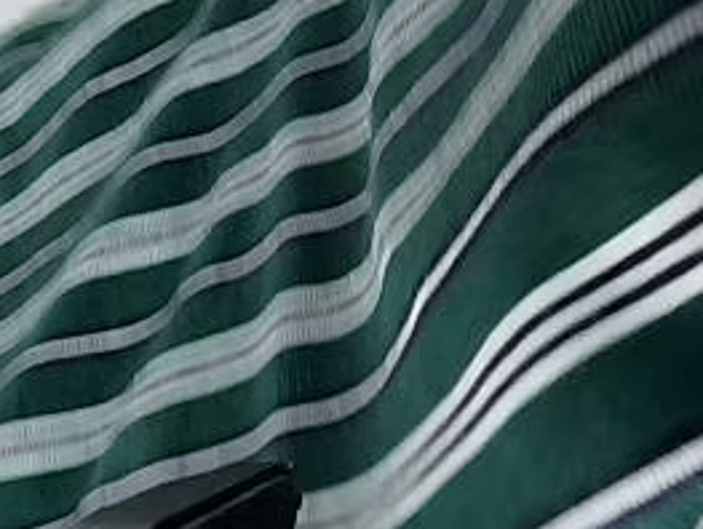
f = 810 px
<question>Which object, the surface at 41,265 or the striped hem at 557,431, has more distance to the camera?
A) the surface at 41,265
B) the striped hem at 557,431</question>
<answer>A</answer>
